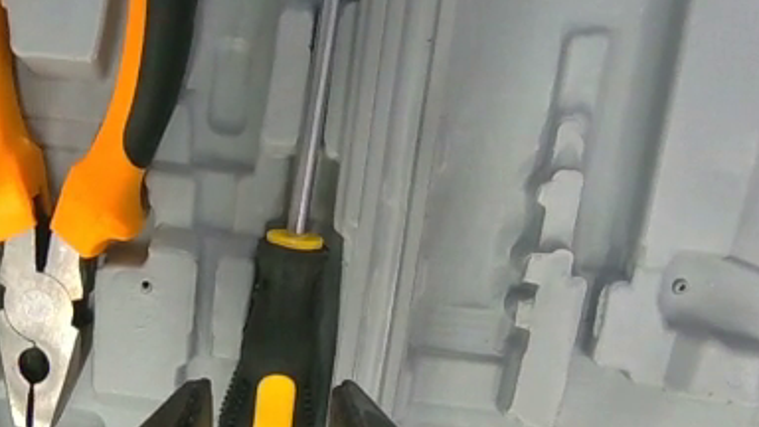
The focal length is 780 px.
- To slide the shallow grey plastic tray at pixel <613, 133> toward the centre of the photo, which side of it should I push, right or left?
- Right
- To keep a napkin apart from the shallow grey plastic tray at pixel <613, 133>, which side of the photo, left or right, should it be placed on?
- Left
